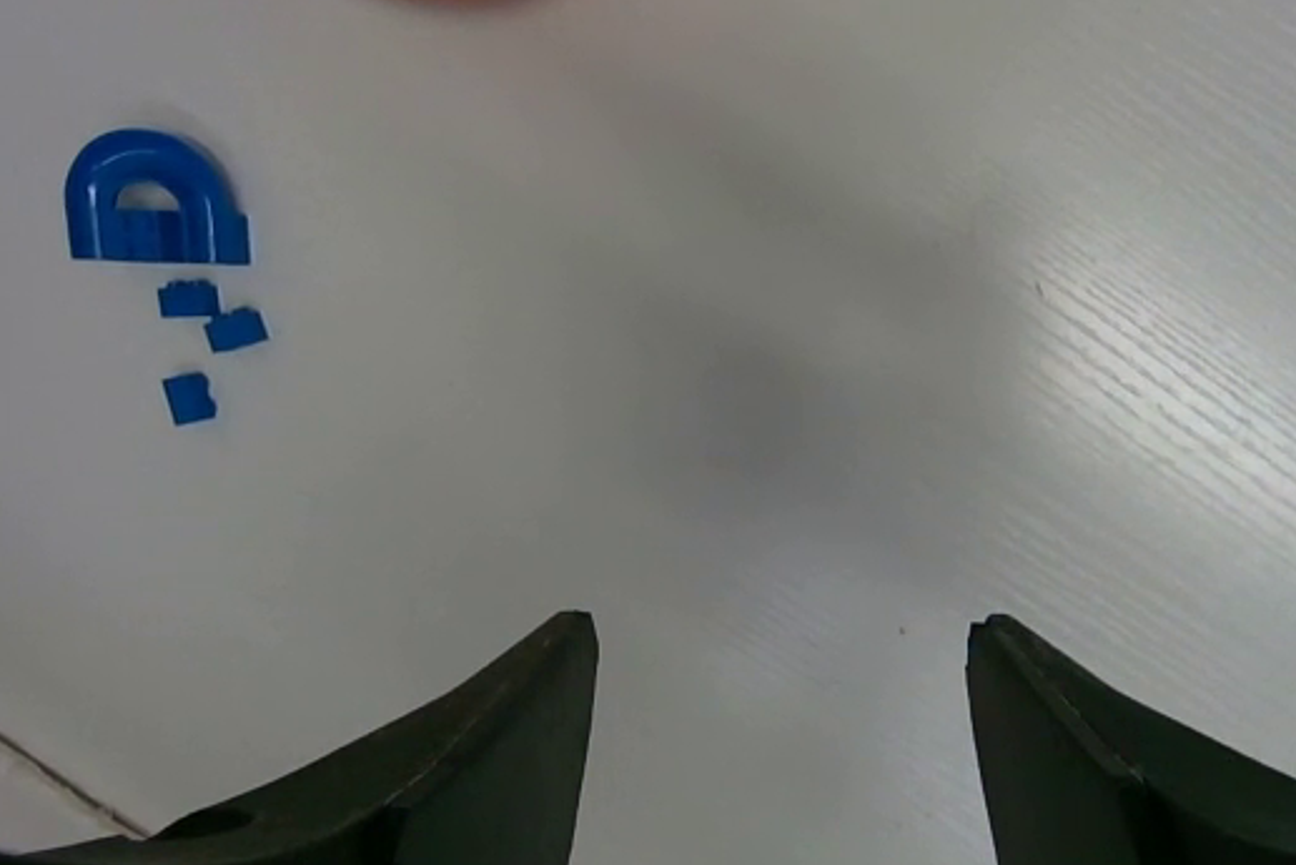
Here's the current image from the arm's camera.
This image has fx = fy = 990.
the blue arch measured width: 1.9 inches
